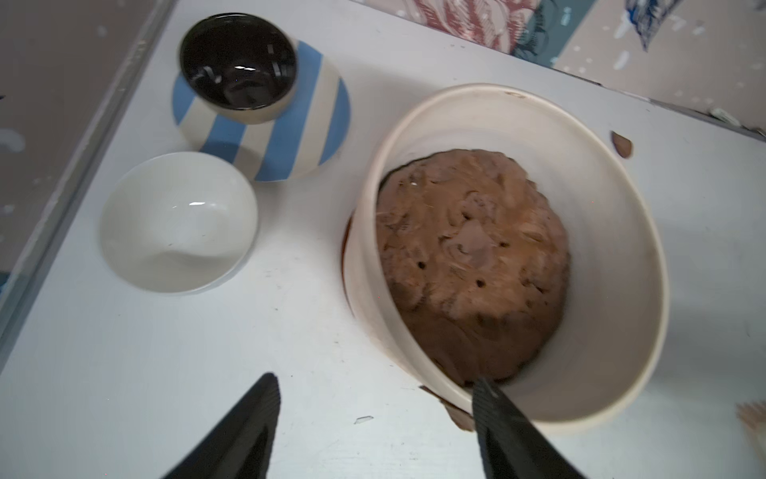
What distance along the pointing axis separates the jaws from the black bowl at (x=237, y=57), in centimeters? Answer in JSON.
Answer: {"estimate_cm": 29.2}
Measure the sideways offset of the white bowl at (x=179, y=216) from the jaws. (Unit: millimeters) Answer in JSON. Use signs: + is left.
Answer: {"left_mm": 196}
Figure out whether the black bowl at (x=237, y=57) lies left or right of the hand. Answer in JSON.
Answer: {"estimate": "left"}
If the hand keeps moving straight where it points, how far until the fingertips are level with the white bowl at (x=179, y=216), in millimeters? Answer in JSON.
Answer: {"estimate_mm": 182}
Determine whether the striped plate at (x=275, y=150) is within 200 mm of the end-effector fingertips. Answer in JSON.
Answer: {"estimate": false}
